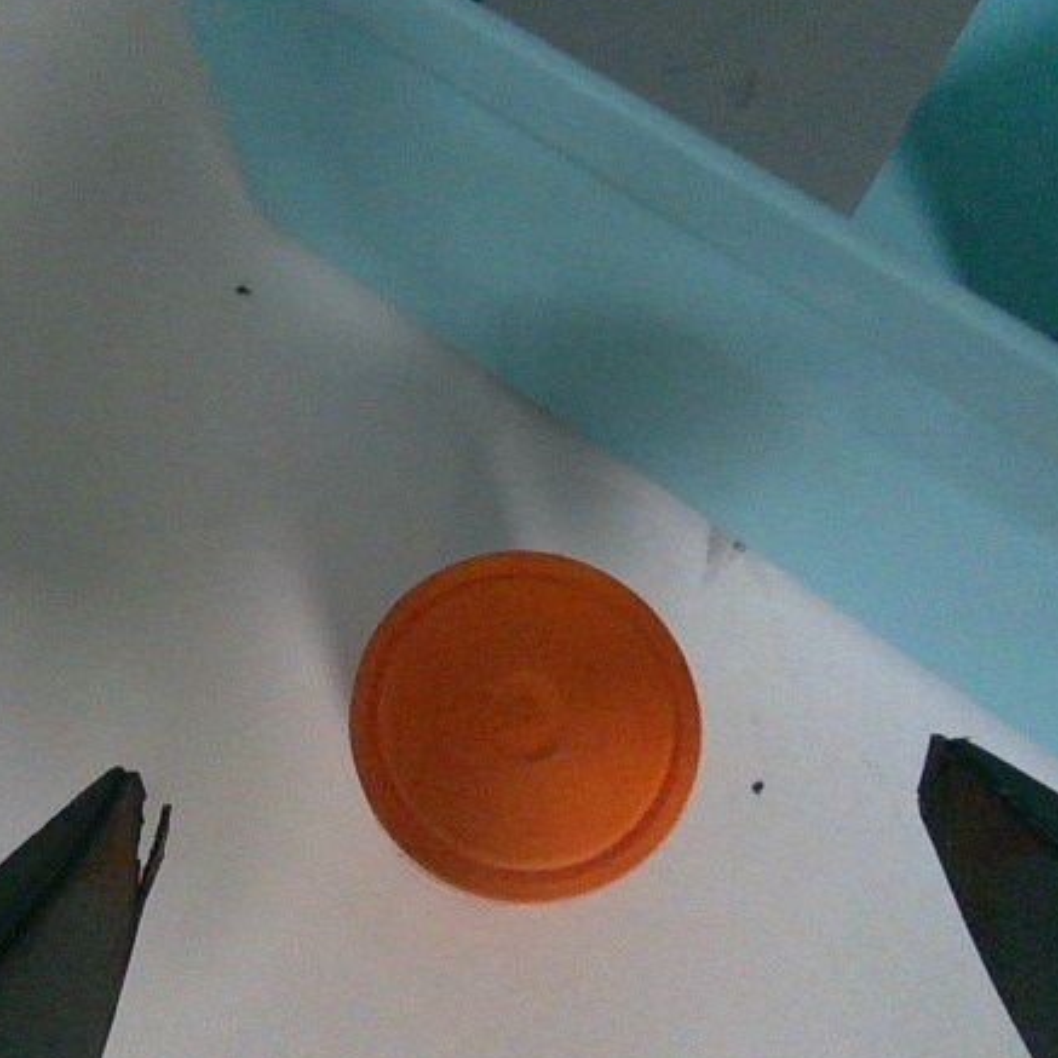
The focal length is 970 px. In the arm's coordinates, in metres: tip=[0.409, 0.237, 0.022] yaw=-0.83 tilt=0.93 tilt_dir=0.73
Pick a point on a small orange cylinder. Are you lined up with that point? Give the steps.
Small orange cylinder: at (526, 725)
Going straight down, the gripper lands at: (476, 811)
Offset right in the picture ≈ 0.007 m
Offset up in the picture ≈ 0.010 m
Picture right, in the arm's axes = (cos(yaw), sin(yaw)) = (cos(-0.83), sin(-0.83)) = (0.675, -0.738)
Picture up, in the arm's axes = (-sin(yaw), cos(yaw)) = (0.738, 0.675)
Move = offset right × picture right + offset up × picture up = 0.007 × (0.675, -0.738) + 0.010 × (0.738, 0.675) = (0.012, 0.002) m
Goal = tip + move = (0.409, 0.237) + (0.012, 0.002) = (0.421, 0.239) m
Length of the move = √(0.012² + 0.002²) = 0.012 m
Lined up (within 0.02 m)? 0.012 < 0.02, so yes
